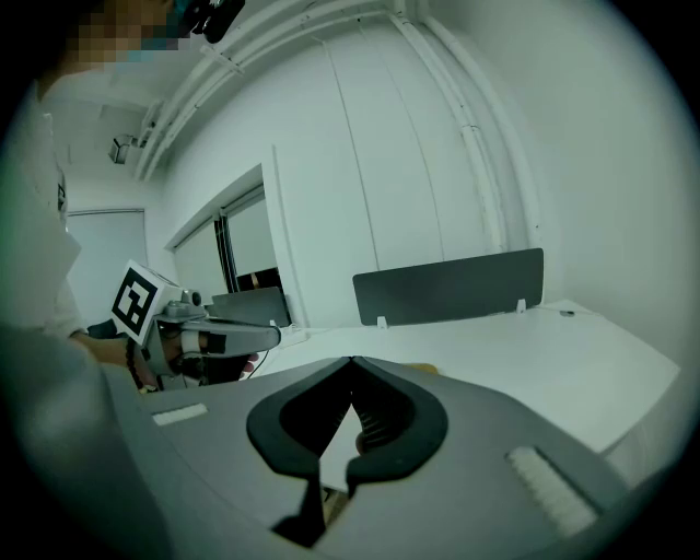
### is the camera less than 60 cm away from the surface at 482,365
yes

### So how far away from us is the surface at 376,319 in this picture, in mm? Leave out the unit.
705

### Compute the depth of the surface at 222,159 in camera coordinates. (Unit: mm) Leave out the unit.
967

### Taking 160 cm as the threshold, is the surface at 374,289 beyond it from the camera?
no

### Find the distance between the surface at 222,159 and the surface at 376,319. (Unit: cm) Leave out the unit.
165

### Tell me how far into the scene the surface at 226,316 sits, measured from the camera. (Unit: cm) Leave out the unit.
110

